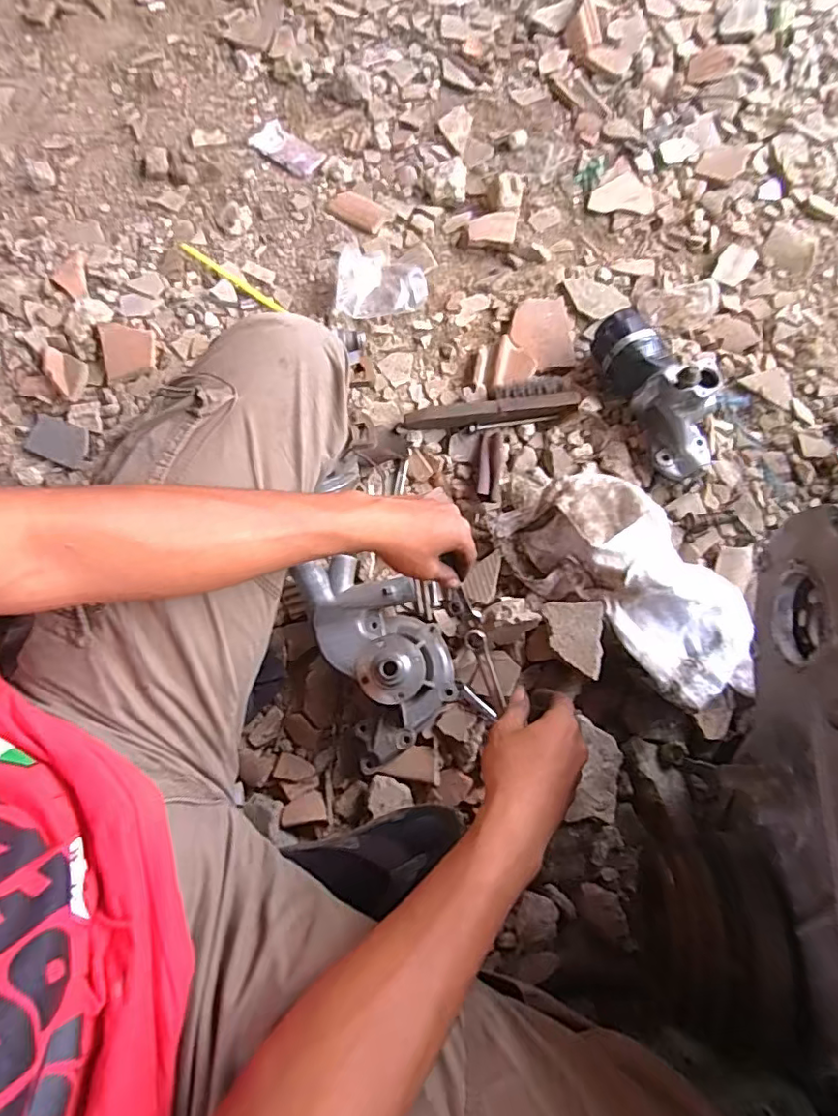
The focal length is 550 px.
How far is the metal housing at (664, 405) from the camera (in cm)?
72.9
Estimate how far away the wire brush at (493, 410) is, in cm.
76.0
